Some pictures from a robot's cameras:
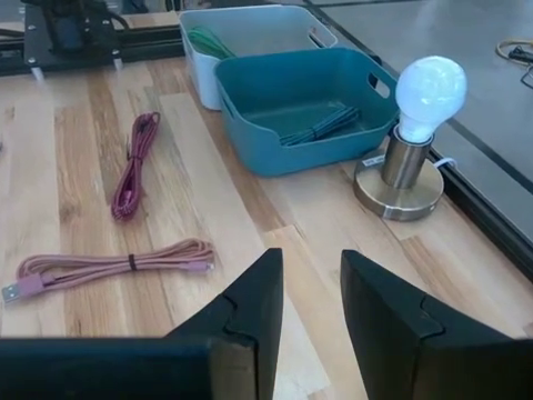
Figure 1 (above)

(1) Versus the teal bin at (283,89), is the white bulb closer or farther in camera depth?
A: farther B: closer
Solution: B
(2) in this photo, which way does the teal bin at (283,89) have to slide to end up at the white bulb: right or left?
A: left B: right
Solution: B
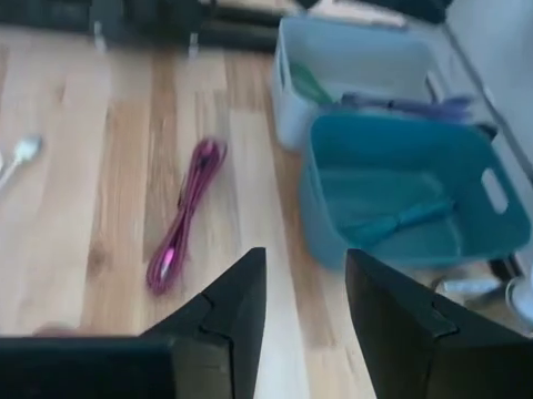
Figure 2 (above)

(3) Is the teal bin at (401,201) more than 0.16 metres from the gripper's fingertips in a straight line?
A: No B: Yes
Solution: B
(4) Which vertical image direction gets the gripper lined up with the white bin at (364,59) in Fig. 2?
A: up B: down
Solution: A
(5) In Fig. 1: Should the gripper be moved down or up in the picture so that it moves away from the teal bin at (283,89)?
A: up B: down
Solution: B
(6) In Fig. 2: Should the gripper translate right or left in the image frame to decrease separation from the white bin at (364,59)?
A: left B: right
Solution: B
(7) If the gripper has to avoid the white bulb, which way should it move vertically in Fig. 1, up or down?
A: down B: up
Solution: A
